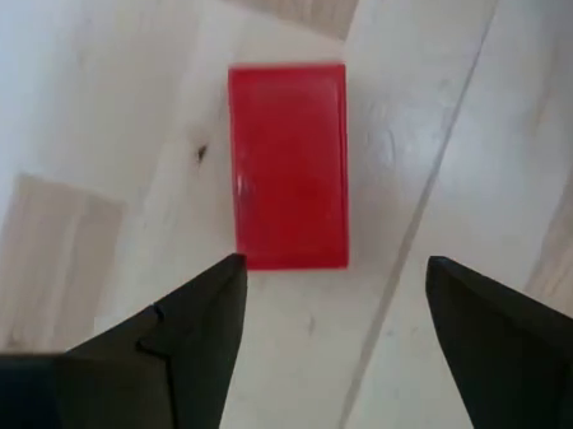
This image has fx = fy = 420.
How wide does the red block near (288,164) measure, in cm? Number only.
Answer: 3.4
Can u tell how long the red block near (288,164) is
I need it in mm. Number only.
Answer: 61
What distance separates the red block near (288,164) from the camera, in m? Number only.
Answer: 0.123
